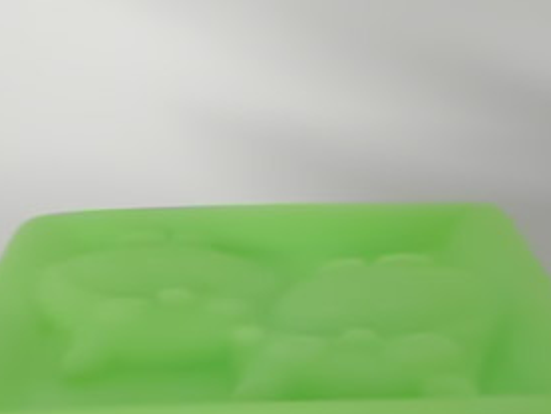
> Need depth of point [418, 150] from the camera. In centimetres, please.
20.4 cm
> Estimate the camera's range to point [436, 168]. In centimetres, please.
20.5 cm
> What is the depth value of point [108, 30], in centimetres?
19.9 cm
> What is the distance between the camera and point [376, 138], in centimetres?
20.4 cm
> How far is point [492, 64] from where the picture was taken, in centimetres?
19.9 cm
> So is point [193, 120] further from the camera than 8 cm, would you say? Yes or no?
Yes
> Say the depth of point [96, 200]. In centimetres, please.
20.8 cm
